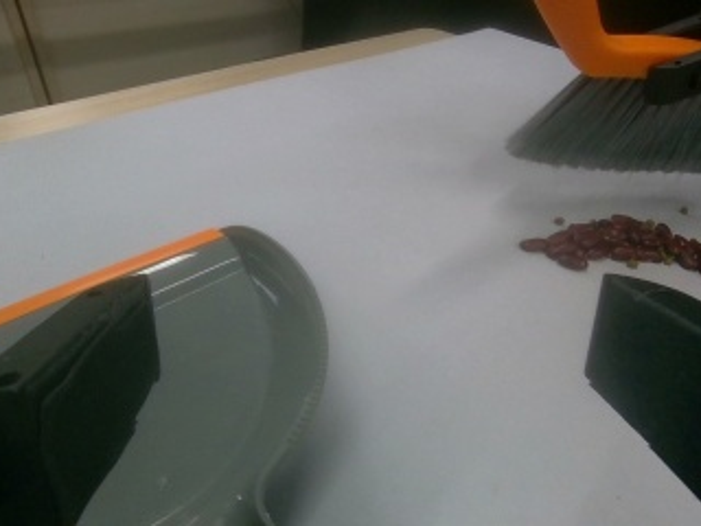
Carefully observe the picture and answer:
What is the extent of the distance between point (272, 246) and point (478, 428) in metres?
0.12

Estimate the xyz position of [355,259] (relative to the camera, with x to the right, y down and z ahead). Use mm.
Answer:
(3, -2, 258)

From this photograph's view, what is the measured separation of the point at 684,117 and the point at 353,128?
22.1 cm

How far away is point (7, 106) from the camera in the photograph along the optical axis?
1.18 meters

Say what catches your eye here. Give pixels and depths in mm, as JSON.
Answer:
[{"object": "grey bristles", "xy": [621, 126], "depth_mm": 312}]

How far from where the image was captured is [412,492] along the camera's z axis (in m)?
0.17

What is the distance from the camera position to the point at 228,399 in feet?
0.61

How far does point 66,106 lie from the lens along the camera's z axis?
1.339 ft

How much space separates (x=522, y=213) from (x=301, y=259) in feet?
0.49

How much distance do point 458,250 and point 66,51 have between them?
1.39m

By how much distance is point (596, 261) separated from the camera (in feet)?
0.91

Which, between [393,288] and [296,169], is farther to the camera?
[296,169]

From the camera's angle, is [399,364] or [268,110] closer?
[399,364]

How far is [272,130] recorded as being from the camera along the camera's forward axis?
36.7 centimetres

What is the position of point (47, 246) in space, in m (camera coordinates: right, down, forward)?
(-0.161, -0.009, 0.242)

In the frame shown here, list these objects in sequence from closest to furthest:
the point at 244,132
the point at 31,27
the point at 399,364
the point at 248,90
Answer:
the point at 399,364
the point at 244,132
the point at 248,90
the point at 31,27

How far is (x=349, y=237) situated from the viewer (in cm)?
27.3

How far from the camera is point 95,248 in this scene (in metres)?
0.24
